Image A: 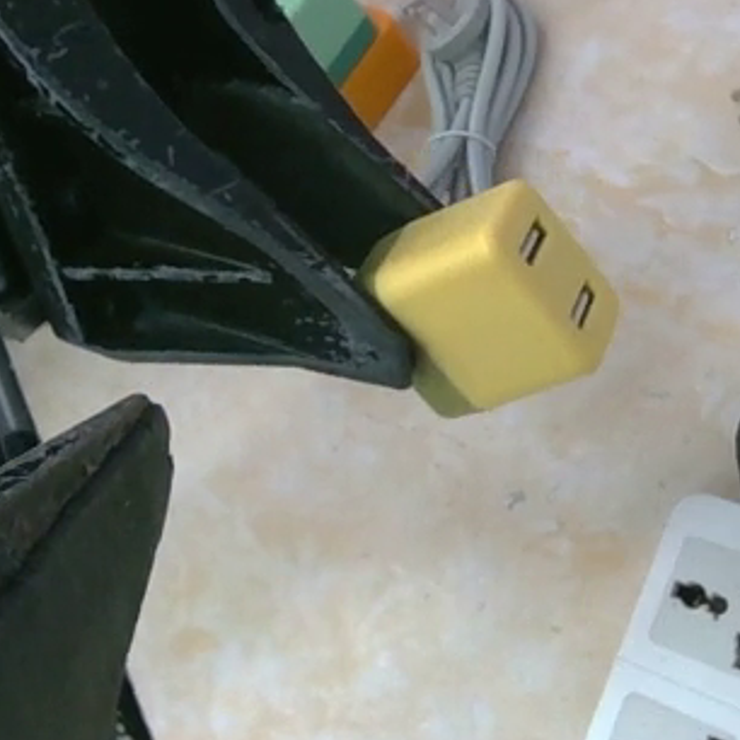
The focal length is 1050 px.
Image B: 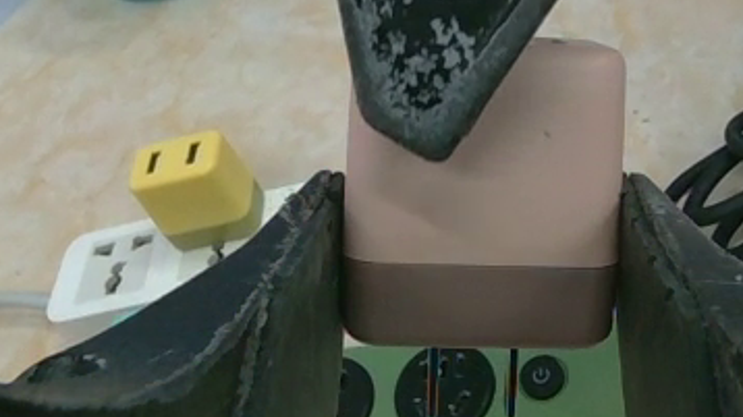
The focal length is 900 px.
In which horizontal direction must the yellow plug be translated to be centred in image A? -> Left
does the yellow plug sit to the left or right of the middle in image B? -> Left
